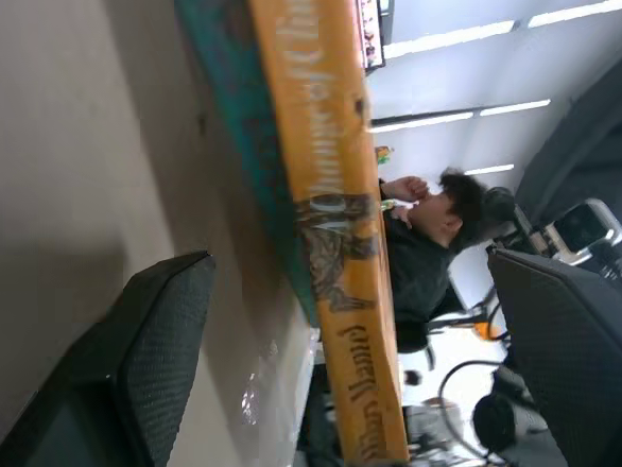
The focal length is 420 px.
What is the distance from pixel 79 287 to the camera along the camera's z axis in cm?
7.9

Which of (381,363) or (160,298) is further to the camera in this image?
(381,363)

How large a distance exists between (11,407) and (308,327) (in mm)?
246

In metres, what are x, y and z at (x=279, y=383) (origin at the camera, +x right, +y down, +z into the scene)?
(-0.016, 0.077, 0.211)

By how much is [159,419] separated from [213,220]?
0.077 meters

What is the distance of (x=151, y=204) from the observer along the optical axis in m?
0.109

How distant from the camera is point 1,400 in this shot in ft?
0.199

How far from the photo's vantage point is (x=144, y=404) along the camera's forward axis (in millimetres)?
64

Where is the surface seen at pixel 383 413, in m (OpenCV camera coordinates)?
(0.026, 0.064, 0.147)

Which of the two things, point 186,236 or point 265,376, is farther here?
point 265,376

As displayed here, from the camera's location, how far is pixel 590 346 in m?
0.066

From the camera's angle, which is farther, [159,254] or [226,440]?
[226,440]

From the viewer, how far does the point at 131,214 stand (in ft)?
0.326

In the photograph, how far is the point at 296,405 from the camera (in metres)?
0.239

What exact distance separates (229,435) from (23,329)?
97 millimetres

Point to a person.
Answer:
(427,249)

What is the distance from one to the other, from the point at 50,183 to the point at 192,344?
0.138 ft

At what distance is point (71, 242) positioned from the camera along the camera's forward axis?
0.078 meters
